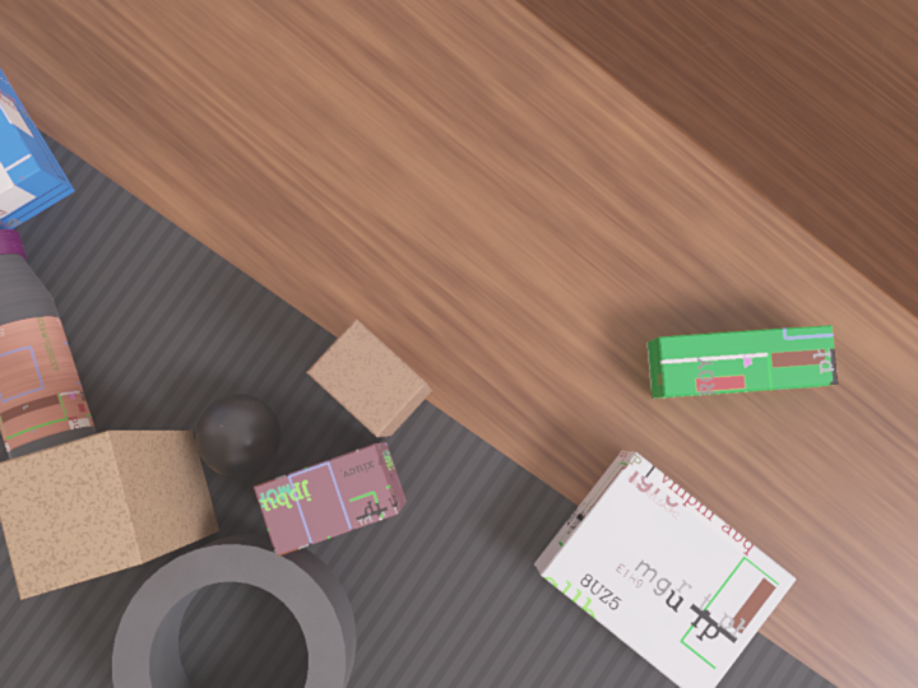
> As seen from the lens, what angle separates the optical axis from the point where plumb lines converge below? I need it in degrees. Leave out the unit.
5
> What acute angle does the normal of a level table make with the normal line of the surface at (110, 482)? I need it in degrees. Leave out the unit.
0
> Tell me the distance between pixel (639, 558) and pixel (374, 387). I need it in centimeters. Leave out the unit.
15.7
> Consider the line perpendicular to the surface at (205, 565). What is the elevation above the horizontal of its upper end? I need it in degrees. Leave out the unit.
90
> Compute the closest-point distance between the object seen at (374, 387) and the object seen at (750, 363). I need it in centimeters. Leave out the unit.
11.7
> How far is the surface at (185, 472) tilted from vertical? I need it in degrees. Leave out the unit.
0
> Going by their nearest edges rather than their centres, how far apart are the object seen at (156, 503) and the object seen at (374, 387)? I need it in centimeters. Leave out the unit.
7.9
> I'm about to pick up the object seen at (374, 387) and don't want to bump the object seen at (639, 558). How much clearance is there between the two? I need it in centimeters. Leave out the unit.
9.9
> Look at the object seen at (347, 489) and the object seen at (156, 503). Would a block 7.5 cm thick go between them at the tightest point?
no
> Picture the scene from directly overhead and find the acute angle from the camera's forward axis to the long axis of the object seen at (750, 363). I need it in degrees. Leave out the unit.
86
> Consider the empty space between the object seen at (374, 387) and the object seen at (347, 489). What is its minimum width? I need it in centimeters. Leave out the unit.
0.4
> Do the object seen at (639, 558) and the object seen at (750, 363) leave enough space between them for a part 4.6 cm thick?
no
